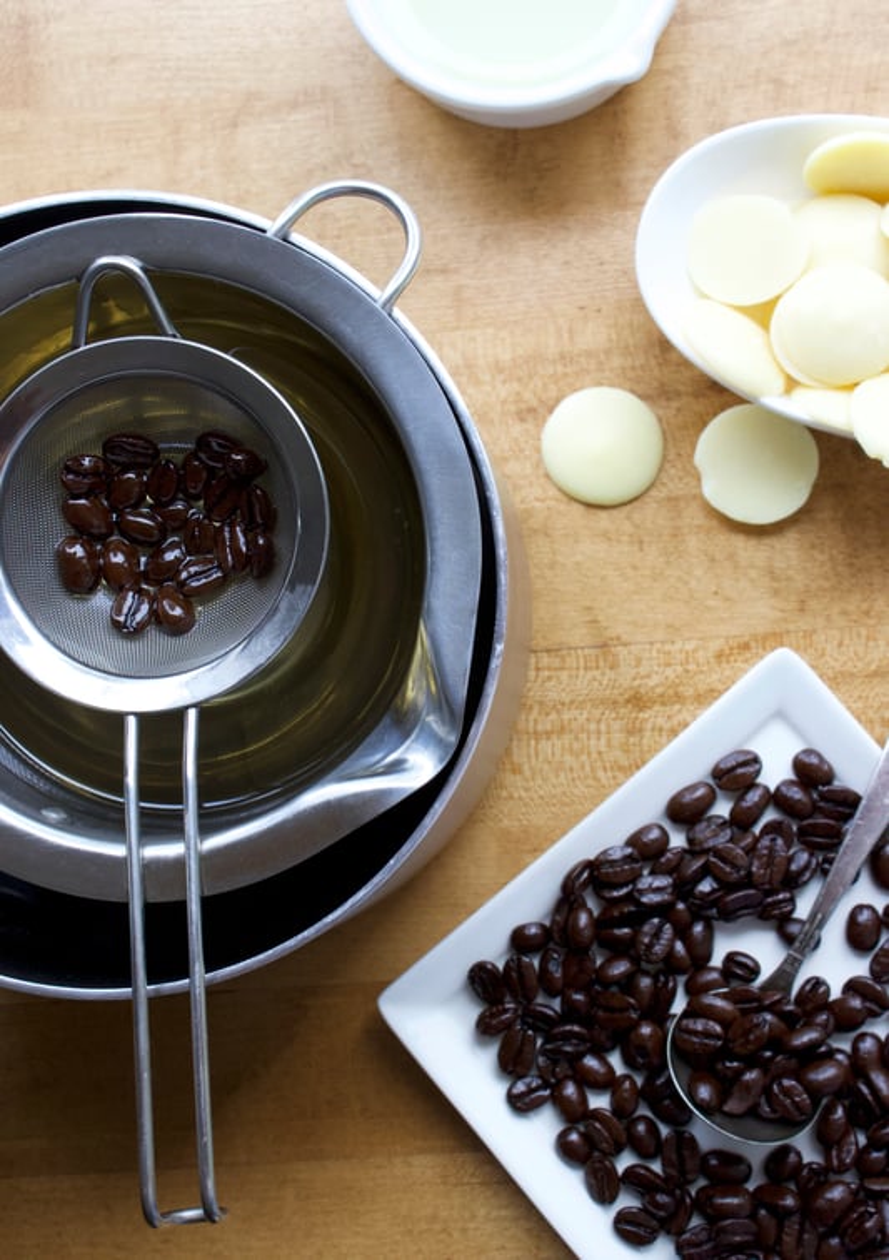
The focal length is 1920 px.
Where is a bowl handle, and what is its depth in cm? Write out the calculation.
Position in the image: (376, 196)
Opposite edges: (304, 192), (419, 261)
Size in the image = √((419 − 304)² + (261 − 192)²) = 134 px
Physical size ≈ 2.8 cm
Depth = focal length × physical size ÷ size in the image = 1920 × 2.8 ÷ 134 = 40.1 cm
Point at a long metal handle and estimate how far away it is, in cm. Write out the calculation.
Position in the image: (194, 982)
Opposite edges: (134, 716), (179, 1222)
Size in the image = √((179 − 134)² + (1222 − 716)²) = 508 px
Physical size ≈ 10.4 cm
Depth = focal length × physical size ÷ size in the image = 1920 × 10.4 ÷ 508 = 39.3 cm
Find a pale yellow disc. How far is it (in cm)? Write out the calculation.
Position in the image: (602, 446)
Opposite edges: (542, 433), (662, 458)
Size in the image = √((662 − 542)² + (458 − 433)²) = 123 px
Physical size ≈ 3.2 cm
Depth = focal length × physical size ÷ size in the image = 1920 × 3.2 ÷ 123 = 50.0 cm
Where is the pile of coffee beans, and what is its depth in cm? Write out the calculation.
Position in the image: (164, 526)
Opposite edges: (55, 553), (271, 499)
Size in the image = √((271 − 55)² + (553 − 499)²) = 223 px
Physical size ≈ 5.2 cm
Depth = focal length × physical size ÷ size in the image = 1920 × 5.2 ÷ 223 = 44.8 cm
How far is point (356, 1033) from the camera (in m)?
0.51
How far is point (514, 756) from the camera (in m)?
0.50
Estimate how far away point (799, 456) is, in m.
0.50
